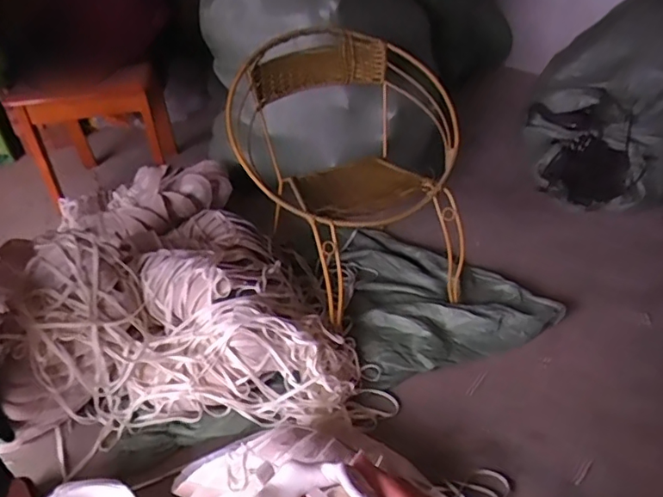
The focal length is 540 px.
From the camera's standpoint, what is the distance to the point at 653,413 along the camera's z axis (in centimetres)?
111.0

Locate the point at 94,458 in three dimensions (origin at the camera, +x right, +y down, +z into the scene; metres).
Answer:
(-0.494, 0.438, 1.132)

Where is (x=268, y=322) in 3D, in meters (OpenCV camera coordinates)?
(-0.136, 0.160, 1.171)

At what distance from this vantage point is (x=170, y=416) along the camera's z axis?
115.9 centimetres

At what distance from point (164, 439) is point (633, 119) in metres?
1.550

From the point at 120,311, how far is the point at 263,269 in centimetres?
34.6

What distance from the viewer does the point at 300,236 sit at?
1.626m

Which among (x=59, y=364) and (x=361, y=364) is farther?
(x=361, y=364)

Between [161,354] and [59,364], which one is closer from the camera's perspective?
[59,364]

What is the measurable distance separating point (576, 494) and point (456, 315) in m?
0.484

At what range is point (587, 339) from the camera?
126.1 cm

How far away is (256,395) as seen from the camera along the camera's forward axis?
1.167m

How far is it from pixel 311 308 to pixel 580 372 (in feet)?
2.180

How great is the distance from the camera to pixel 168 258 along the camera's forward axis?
122.0cm

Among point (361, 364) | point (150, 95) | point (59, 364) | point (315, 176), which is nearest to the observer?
point (59, 364)

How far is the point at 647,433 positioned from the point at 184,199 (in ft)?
4.271

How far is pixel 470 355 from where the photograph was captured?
1.333 m

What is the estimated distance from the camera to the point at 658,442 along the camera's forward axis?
1.075 meters

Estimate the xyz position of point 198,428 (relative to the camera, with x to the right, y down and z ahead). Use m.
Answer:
(-0.281, 0.381, 1.149)

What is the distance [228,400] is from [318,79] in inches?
33.99

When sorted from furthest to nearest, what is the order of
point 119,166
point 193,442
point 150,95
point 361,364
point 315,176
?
point 119,166 > point 150,95 > point 315,176 > point 361,364 > point 193,442

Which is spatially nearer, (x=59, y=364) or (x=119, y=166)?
(x=59, y=364)

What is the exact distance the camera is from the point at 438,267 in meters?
1.601
